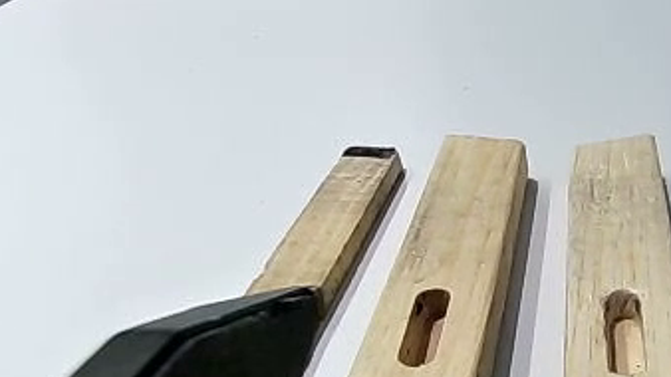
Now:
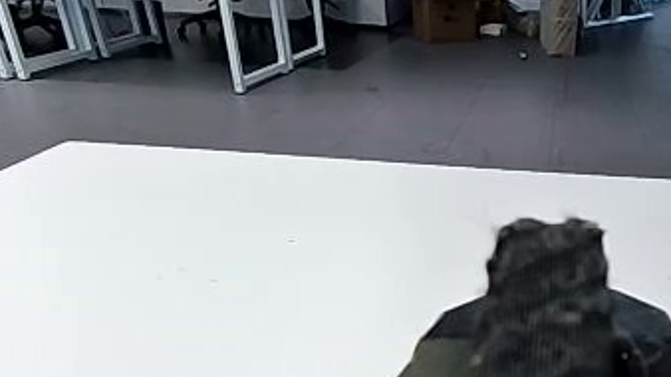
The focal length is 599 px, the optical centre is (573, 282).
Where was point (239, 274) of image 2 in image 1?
[210, 62]
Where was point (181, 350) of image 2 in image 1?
[165, 116]
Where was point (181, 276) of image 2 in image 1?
[163, 66]
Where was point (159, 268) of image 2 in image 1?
[145, 61]
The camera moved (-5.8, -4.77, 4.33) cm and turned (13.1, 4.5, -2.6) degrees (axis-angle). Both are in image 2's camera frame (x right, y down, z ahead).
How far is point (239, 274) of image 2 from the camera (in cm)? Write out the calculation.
In image 1: (210, 62)
Lens distortion: small
With the camera's turn undone = (210, 62) rotated by (-13.1, -4.5, 2.6) degrees = (174, 184)
Disparity in y = 184 - 274 = -90 px
Pixels from centre = 184 - 282 = -98 px
Depth = (focal length * move down - pixels from centre * move ahead) / disparity = (599 * (-4.77) - (-98) * 4.33) / (-90) = (-2857.23 - (-424.34)) / (-90) = -2432.89 / (-90) = 27.0 cm
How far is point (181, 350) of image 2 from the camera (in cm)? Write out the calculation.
In image 1: (165, 116)
Lens distortion: small
With the camera's turn undone = (165, 116) rotated by (-13.1, -4.5, 2.6) degrees = (116, 232)
Disparity in y = 232 - 350 = -118 px
Pixels from centre = 232 - 282 = -50 px
Depth = (focal length * move down - pixels from centre * move ahead) / disparity = (599 * (-4.77) - (-50) * 4.33) / (-118) = (-2857.23 - (-216.5)) / (-118) = -2640.73 / (-118) = 22.4 cm
